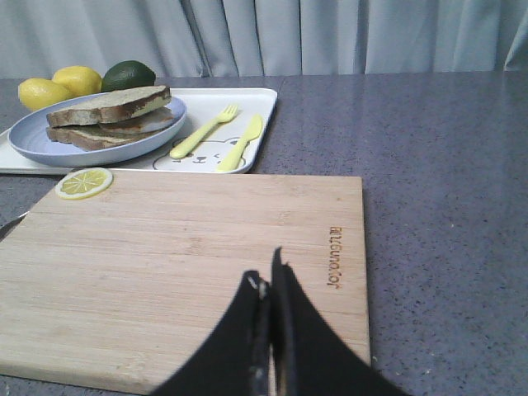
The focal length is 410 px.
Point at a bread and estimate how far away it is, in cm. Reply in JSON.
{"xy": [116, 106], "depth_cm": 46.8}
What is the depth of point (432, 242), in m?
0.350
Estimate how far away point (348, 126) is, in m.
0.551
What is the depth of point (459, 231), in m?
0.360
